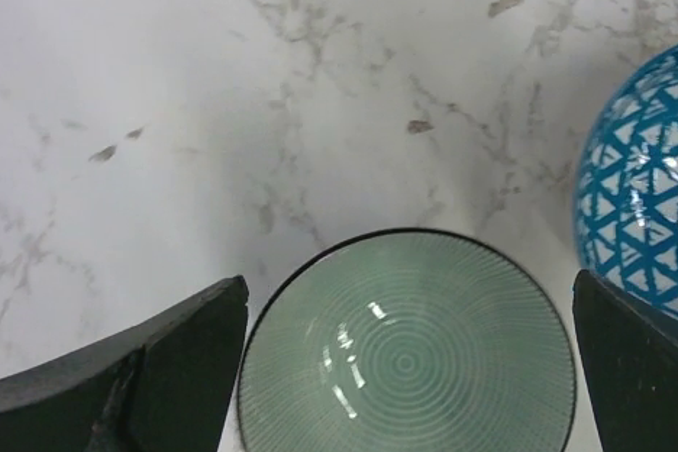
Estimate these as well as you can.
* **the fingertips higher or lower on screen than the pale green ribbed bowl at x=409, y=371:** higher
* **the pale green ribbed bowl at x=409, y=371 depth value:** 23.0 centimetres
